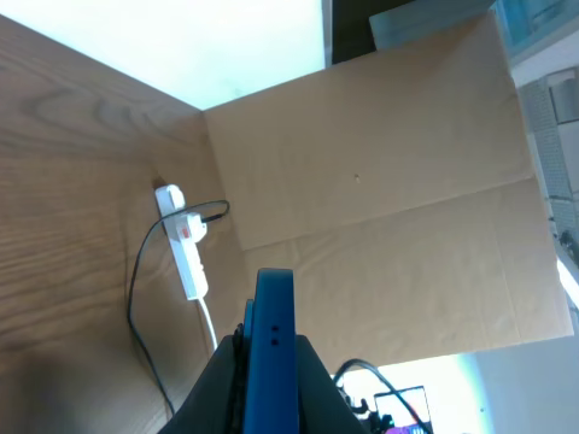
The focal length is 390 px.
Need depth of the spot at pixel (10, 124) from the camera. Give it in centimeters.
38.3 centimetres
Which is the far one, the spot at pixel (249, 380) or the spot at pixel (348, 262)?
The spot at pixel (348, 262)
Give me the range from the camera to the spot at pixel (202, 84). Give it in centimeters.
86.8 centimetres
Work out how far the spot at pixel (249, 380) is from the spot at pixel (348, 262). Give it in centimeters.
100.0 centimetres
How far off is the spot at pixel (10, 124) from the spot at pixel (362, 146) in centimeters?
79.7 centimetres
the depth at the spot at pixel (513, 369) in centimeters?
327.7 centimetres
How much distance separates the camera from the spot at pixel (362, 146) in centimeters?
101.9 centimetres
